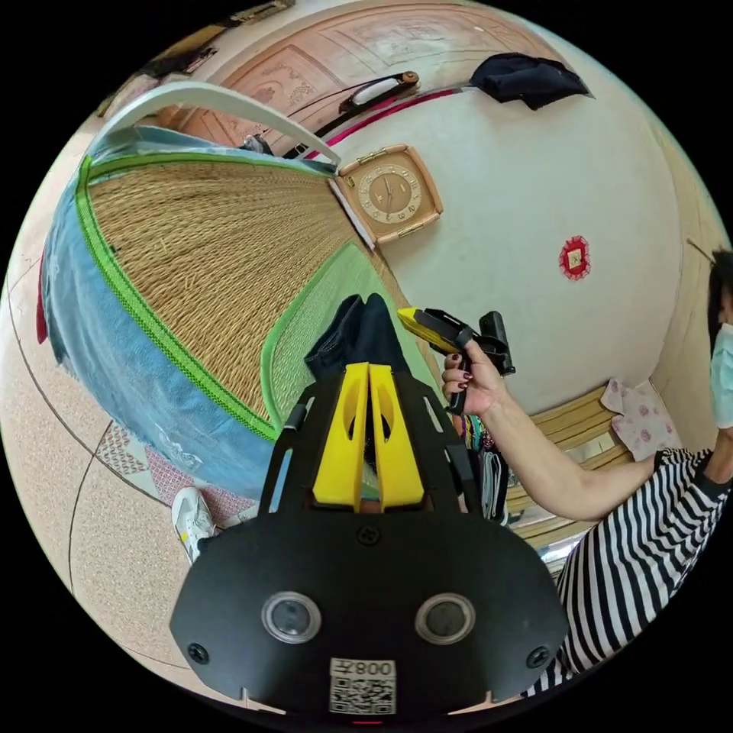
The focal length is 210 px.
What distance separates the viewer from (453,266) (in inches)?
45.29

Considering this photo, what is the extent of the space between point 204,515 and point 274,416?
713 millimetres

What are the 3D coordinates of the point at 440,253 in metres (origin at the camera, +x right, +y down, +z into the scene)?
(0.404, -0.691, 1.112)

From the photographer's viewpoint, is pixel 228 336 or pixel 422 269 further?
pixel 422 269

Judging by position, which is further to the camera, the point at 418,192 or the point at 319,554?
the point at 418,192

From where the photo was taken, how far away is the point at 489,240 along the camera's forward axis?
39.07 inches

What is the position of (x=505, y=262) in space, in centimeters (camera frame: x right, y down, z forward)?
(81.2, -66.6, 105.5)

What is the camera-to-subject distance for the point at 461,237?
101.9 centimetres

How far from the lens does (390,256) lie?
3.849 ft

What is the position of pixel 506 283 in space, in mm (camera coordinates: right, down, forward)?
(860, -565, 1148)

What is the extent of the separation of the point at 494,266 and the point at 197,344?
1439 mm

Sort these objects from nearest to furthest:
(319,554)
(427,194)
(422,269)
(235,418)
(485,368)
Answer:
1. (319,554)
2. (235,418)
3. (485,368)
4. (427,194)
5. (422,269)

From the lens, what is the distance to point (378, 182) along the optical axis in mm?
833

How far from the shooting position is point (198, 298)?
0.627 ft

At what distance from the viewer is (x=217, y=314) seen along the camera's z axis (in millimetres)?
213

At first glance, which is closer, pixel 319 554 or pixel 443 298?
pixel 319 554

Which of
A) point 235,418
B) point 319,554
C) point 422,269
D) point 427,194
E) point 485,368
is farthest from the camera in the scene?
point 422,269

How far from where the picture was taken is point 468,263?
112.0cm

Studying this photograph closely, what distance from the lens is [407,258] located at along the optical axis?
1168 mm

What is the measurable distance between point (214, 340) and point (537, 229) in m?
1.54

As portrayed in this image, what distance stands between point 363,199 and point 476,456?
1.69m

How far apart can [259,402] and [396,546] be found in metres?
0.24

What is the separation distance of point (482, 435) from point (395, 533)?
64.15 inches
